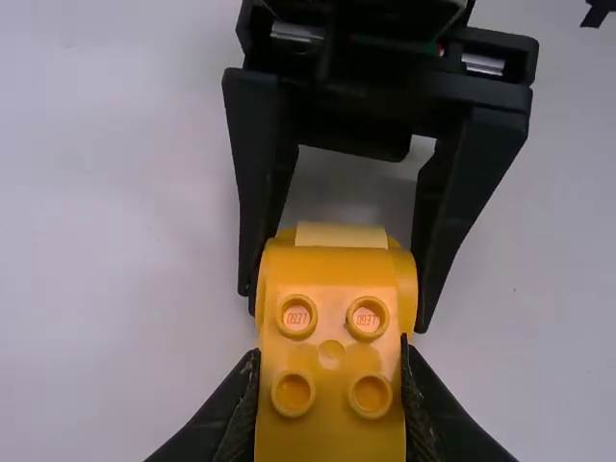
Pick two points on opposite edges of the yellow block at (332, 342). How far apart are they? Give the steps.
Actual size ≈ 3.2 cm
Edge pixels: (261, 342), (399, 343)
Apparent size = √((399 − 261)² + (343 − 342)²) = 138 px
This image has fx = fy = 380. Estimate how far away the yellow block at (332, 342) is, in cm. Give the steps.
Distance = focal length × actual size ÷ apparent size = 380 × 3.2 ÷ 138 = 8.8 cm
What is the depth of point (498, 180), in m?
0.125
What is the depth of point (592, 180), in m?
0.203
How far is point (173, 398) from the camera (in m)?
0.136
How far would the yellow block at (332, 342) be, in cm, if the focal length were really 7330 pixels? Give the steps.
Distance = focal length × actual size ÷ apparent size = 7330 × 3.2 ÷ 138 = 170.0 cm
